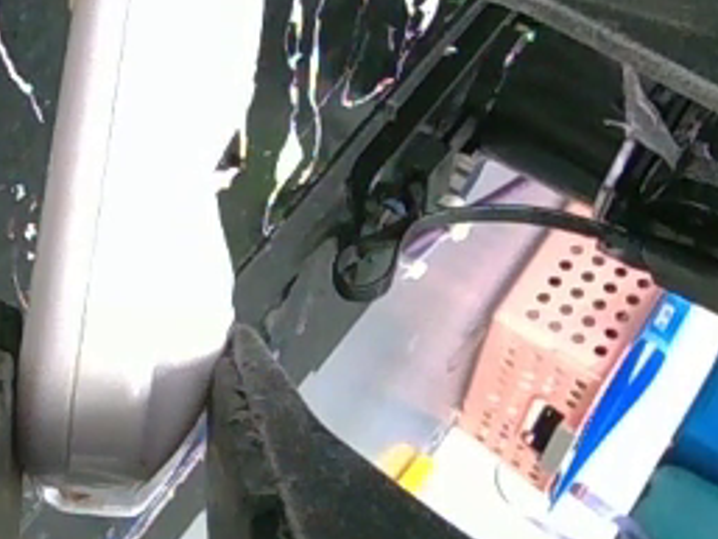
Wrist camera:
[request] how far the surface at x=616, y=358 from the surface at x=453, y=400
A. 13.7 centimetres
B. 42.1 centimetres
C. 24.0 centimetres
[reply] A.
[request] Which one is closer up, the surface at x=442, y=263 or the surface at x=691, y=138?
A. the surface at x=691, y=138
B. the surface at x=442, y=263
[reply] A.
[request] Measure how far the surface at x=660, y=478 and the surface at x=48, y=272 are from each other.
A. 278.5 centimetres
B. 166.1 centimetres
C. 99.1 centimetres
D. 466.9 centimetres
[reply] A.
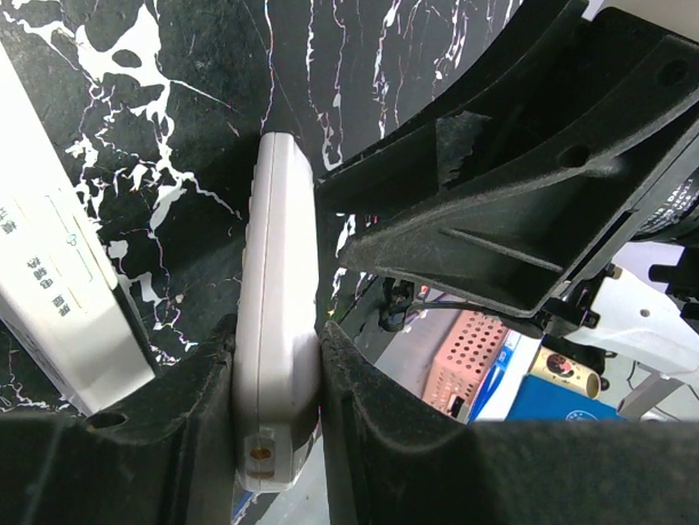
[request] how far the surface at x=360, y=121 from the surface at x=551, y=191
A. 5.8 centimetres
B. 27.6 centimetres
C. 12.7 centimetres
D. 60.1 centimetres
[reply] C.
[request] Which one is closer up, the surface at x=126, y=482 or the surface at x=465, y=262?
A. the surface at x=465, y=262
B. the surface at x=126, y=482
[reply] B.
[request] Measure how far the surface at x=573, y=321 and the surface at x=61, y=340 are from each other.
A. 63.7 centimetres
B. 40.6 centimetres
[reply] B.
